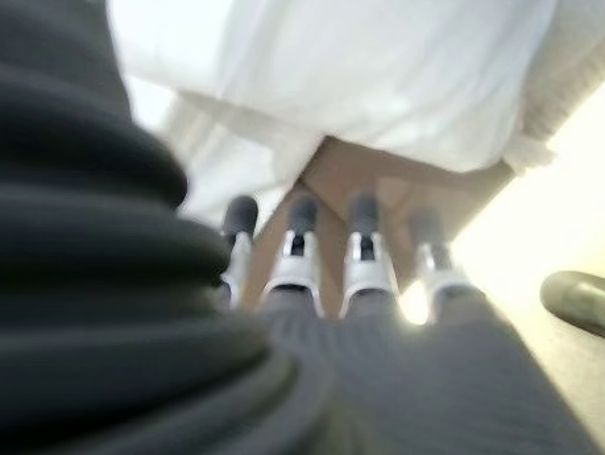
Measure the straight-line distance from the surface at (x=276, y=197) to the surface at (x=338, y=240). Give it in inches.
3.4 in
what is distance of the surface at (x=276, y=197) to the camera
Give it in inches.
17.3 in
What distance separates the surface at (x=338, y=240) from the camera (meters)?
0.453 m
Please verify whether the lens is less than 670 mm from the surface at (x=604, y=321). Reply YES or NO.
YES
